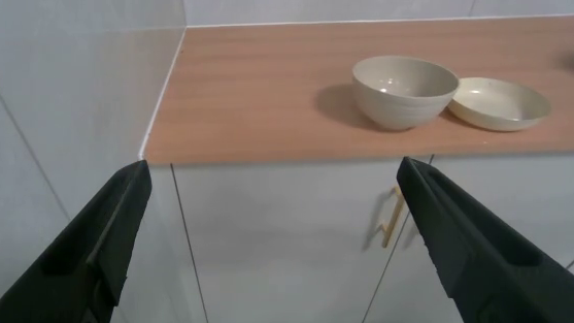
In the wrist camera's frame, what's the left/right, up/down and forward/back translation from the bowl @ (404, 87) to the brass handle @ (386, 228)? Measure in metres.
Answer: left: 0.005, then down: 0.234, then forward: 0.059
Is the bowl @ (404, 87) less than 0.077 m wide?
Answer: no
